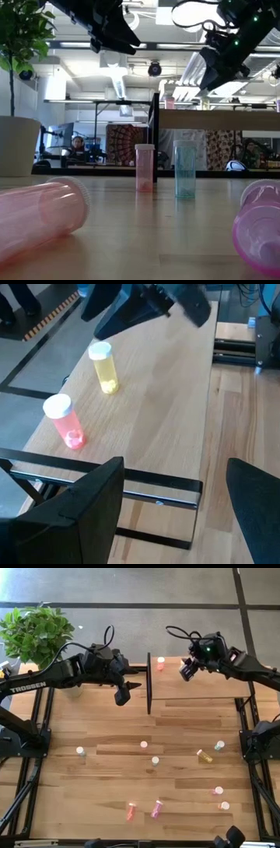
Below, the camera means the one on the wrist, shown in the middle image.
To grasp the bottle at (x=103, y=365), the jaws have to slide left.
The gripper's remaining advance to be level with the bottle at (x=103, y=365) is 21.1 cm.
